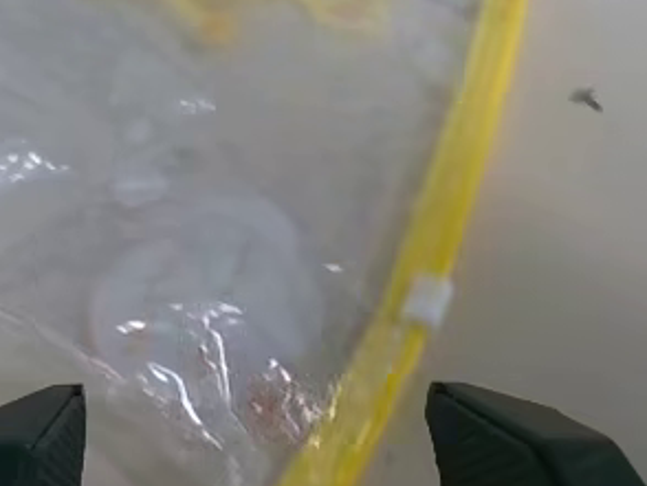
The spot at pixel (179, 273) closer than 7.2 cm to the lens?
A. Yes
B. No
B. No

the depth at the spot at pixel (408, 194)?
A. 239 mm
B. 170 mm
B. 170 mm

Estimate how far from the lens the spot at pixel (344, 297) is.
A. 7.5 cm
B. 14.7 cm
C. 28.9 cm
B. 14.7 cm

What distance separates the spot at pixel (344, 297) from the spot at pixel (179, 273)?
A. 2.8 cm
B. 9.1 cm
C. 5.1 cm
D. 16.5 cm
A. 2.8 cm

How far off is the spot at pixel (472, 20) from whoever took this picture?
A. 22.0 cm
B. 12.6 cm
A. 22.0 cm

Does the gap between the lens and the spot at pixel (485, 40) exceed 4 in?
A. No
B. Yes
B. Yes

